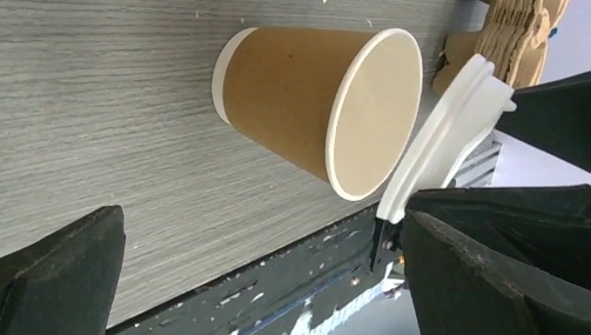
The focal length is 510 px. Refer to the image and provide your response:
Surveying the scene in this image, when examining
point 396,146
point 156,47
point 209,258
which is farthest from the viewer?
point 209,258

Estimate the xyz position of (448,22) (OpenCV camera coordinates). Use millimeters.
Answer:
(154, -147, 518)

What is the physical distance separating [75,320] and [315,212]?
0.325 m

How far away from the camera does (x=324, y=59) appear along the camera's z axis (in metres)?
0.235

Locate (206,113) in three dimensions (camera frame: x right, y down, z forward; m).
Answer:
(-0.051, -0.031, 0.288)

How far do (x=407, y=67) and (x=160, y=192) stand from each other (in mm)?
149

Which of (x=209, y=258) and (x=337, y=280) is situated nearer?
(x=209, y=258)

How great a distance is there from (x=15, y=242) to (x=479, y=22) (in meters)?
0.534

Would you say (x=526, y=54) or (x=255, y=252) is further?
(x=526, y=54)

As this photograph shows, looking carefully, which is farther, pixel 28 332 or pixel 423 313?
pixel 423 313

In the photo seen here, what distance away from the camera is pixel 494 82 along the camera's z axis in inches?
8.66

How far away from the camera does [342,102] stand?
0.221 metres

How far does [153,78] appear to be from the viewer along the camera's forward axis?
25.1 cm

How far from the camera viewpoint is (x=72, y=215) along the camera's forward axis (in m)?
0.239

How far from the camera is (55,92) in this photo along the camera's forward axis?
212 millimetres

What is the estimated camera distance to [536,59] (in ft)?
1.747

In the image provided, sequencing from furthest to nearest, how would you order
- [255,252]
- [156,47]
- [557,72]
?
[557,72] > [255,252] > [156,47]

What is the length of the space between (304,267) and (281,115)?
227 millimetres

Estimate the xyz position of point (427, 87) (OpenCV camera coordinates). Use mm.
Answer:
(134, -82, 524)

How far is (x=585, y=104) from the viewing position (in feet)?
0.775

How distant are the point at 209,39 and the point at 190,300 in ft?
0.559

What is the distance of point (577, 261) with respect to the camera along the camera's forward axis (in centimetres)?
18.5

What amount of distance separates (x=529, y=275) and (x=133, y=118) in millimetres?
203
